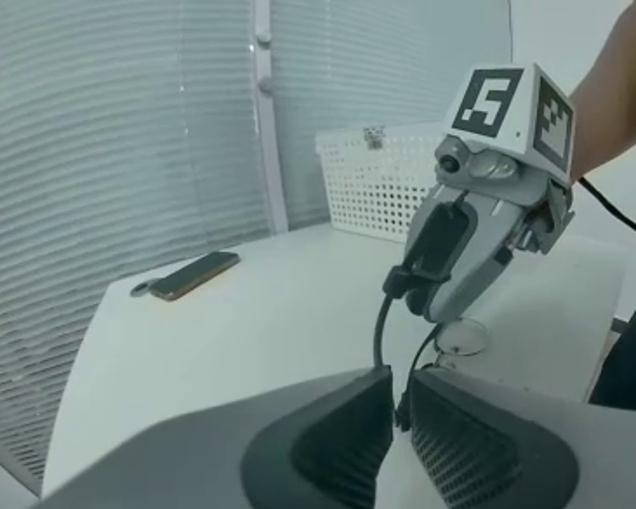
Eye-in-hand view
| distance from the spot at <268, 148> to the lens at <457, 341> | 54 cm |
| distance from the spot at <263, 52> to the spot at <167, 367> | 60 cm |
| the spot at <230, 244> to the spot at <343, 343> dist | 45 cm |
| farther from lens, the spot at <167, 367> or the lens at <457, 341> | the spot at <167, 367> |
